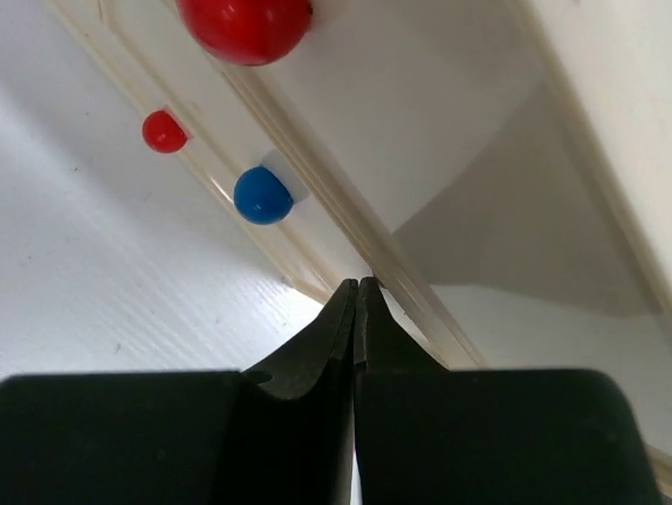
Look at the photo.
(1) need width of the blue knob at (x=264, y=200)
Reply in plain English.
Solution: From the image, the width of the blue knob at (x=264, y=200) is estimated at 0.7 inches.
